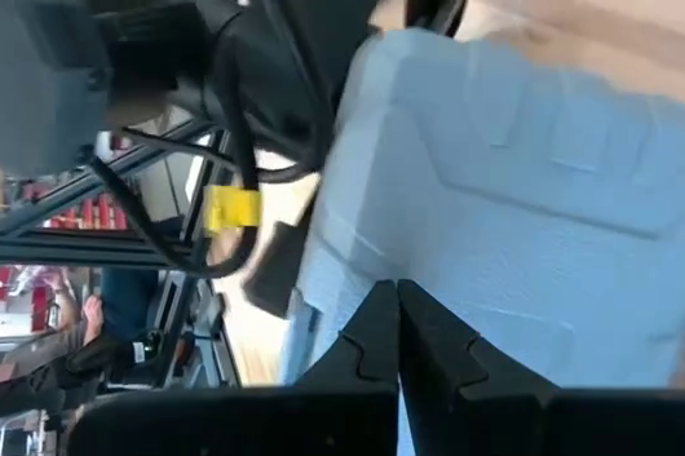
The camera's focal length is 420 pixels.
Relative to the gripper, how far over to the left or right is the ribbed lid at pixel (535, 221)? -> Right: 3.6 cm
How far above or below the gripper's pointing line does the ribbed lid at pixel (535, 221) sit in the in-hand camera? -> Up: 1.7 cm
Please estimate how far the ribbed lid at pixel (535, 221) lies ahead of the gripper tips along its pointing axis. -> ~1.7 cm
